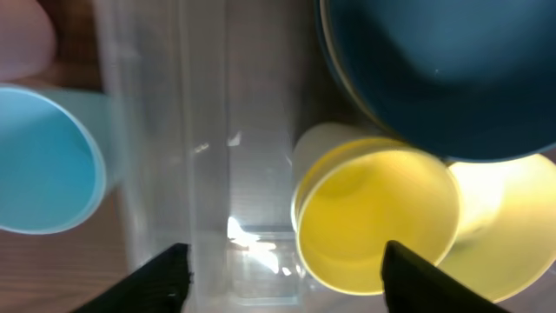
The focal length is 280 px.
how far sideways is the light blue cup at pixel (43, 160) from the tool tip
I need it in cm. 15.3 centimetres to the left
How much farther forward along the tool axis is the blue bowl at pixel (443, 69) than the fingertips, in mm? Approximately 130 millimetres
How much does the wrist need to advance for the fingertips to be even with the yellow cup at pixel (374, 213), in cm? Approximately 8.2 centimetres
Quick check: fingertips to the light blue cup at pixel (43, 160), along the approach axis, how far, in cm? Approximately 9.1 centimetres
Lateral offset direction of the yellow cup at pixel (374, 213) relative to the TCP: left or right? Right
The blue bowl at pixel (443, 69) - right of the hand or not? Yes
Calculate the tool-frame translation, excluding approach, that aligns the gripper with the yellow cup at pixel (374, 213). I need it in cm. 6.4 centimetres to the right / 4.5 centimetres down
